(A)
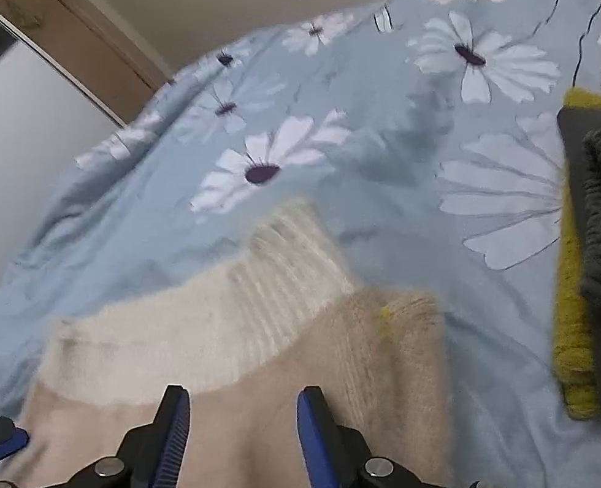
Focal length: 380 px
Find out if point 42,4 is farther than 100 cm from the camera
Yes.

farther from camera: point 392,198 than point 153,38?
No.

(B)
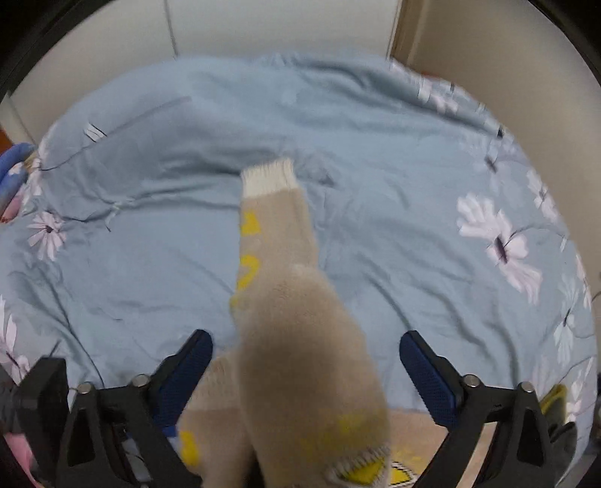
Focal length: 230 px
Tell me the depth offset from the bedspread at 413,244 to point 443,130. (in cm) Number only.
16

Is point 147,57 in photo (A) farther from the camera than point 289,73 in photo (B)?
Yes.

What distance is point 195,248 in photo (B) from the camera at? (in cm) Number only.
31

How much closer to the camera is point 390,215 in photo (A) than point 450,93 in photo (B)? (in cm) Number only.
19

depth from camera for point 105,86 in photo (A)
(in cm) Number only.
249

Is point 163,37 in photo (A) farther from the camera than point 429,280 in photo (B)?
Yes.

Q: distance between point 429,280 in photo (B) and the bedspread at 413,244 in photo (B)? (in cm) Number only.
4

